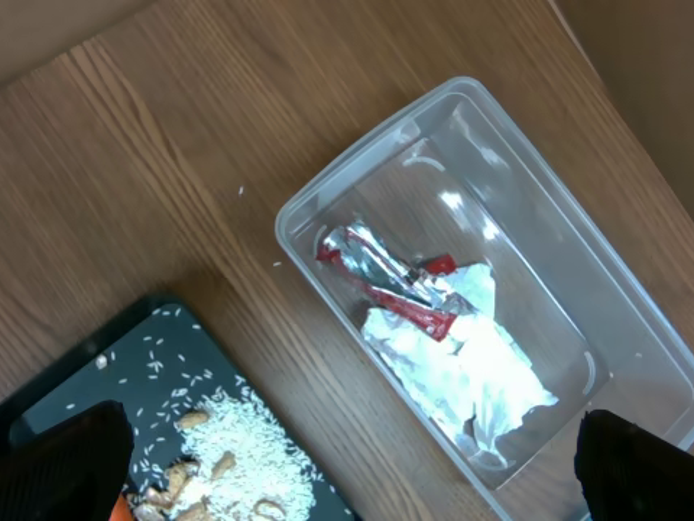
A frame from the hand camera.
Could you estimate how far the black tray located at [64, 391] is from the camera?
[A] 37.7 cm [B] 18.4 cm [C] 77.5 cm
[A]

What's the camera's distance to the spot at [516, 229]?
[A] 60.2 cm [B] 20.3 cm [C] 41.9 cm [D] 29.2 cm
[C]

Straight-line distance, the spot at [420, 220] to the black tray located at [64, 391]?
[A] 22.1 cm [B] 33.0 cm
[B]

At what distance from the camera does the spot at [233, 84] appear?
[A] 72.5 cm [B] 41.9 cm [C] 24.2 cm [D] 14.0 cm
[B]

